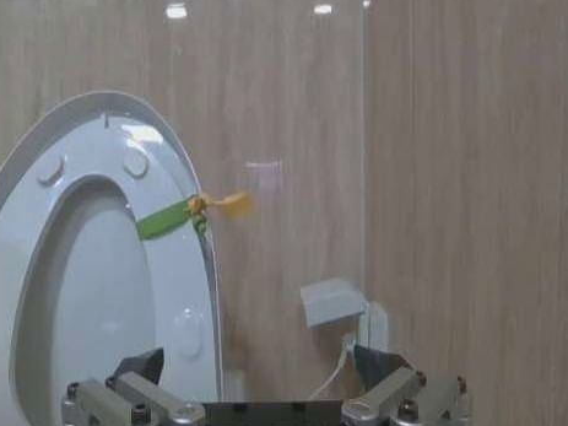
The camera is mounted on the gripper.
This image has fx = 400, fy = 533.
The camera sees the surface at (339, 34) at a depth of 87.6 cm.
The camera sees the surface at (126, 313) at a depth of 56.8 cm.
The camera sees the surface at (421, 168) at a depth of 60.2 cm.
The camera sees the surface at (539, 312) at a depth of 36.4 cm.
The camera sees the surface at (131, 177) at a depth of 56.5 cm.
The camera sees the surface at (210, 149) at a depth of 86.2 cm.
